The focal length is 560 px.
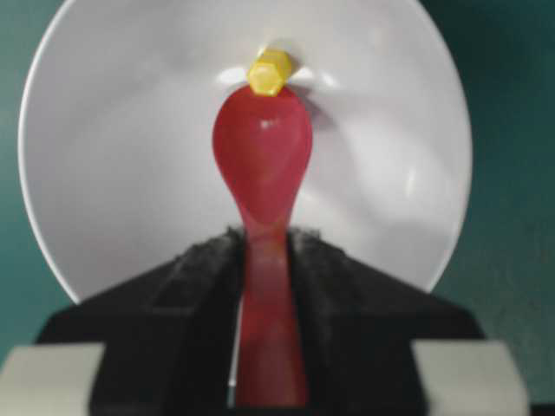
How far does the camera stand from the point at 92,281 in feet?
0.691

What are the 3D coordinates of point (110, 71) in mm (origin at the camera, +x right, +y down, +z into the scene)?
(-61, -54, 209)

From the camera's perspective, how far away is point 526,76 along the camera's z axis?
0.220m

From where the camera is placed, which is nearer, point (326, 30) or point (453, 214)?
point (453, 214)

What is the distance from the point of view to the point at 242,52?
0.217 metres

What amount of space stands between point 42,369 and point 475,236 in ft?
0.647

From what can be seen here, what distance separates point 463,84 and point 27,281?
0.223m

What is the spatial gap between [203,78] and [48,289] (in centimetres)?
13.5

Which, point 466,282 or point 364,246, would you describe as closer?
point 364,246

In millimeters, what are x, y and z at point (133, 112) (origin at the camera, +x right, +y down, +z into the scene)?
(-56, -41, 223)

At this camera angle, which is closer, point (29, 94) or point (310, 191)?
point (29, 94)

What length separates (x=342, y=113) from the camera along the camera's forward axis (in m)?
0.215

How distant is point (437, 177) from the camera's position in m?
0.177

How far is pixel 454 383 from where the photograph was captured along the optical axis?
0.234ft

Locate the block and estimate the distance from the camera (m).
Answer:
(271, 71), 0.196 m

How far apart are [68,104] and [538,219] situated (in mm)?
188

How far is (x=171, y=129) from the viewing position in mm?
231

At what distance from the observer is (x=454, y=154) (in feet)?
0.560

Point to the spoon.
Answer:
(263, 156)
